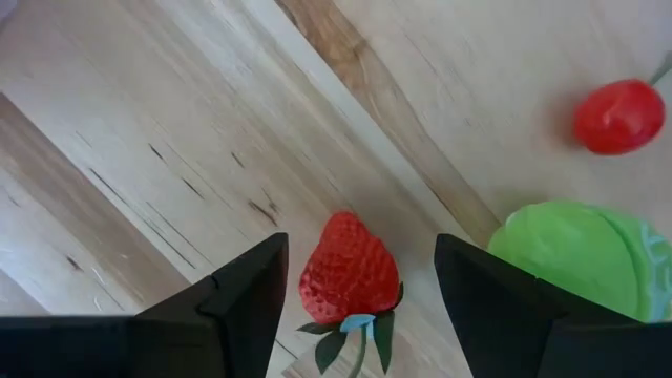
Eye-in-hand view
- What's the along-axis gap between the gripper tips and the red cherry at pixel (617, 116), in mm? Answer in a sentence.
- The gripper's remaining advance to be level with the red cherry at pixel (617, 116) is 11 millimeters.
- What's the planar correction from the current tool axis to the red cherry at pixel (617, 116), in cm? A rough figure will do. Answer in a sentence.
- In the gripper's own frame, pointing the fingers straight at the red cherry at pixel (617, 116) calls for a shift of 8 centimeters to the right and 4 centimeters up.
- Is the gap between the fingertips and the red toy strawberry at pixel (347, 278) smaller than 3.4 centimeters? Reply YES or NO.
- YES
